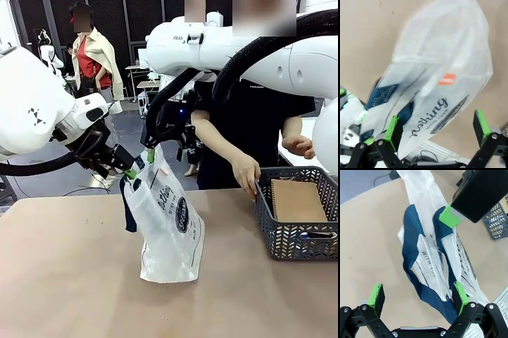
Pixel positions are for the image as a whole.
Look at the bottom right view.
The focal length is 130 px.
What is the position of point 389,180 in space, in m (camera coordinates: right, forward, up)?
(-0.423, 1.343, 0.901)

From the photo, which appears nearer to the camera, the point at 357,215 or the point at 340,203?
the point at 357,215

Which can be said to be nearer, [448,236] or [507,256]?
[448,236]

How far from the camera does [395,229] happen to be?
0.390 meters

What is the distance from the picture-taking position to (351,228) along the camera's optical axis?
358 millimetres

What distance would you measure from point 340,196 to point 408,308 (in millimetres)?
1538

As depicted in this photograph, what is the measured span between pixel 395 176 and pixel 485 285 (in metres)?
1.492

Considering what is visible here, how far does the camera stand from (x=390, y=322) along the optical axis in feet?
1.150

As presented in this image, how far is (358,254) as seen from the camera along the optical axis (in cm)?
35.5

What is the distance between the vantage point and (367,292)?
34.8cm

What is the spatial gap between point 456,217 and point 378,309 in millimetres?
123

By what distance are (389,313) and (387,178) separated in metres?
1.532

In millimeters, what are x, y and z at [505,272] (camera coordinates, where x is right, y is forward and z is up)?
(355, 470, -80)

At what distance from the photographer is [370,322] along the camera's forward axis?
77 mm

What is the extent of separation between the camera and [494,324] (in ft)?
0.244

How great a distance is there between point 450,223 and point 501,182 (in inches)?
2.97

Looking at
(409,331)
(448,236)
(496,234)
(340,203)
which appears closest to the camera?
(409,331)

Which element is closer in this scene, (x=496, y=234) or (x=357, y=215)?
(x=357, y=215)

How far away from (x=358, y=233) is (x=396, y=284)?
0.201 m

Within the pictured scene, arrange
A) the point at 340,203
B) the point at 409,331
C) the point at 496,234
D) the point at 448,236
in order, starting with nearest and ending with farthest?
the point at 409,331 < the point at 448,236 < the point at 496,234 < the point at 340,203

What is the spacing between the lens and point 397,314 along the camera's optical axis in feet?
1.177

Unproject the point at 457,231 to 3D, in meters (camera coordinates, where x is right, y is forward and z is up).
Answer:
(0.119, 0.438, 0.081)

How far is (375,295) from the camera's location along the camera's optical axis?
0.113 m
